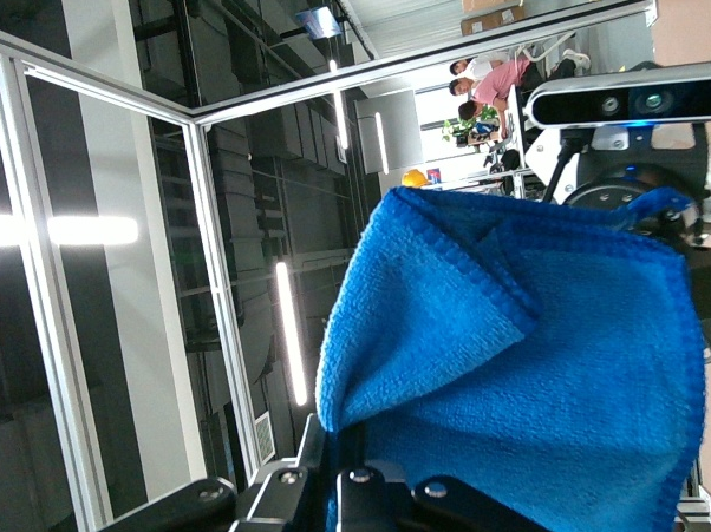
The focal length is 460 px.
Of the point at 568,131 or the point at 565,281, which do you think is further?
the point at 568,131

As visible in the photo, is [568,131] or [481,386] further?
[568,131]

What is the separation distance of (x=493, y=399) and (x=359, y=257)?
0.06 m

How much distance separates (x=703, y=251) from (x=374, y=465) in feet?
0.61

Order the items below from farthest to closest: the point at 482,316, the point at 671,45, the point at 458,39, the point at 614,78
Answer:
the point at 458,39 > the point at 671,45 > the point at 614,78 > the point at 482,316

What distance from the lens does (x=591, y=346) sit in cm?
14.5

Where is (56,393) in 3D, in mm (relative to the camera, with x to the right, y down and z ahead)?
(-495, 211, 759)

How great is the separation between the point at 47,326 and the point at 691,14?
1208 mm

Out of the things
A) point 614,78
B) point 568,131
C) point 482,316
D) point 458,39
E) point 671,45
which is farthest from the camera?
point 458,39

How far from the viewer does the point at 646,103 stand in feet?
0.69

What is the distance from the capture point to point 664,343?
0.14 meters

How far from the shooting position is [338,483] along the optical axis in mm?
115

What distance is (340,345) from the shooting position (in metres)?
0.14

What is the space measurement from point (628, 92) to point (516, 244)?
0.417 ft

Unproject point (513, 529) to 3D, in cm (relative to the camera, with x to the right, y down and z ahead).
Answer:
(3.3, 5.5, 9.3)

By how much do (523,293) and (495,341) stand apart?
0.055 ft

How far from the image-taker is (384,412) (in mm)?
151

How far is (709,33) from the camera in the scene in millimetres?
734

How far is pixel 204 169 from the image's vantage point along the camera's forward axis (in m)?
1.25

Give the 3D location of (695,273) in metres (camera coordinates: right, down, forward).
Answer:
(0.146, 0.003, 0.192)

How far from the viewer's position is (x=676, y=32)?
838 millimetres

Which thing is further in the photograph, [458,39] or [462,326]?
[458,39]

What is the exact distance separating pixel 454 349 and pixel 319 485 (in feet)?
0.18
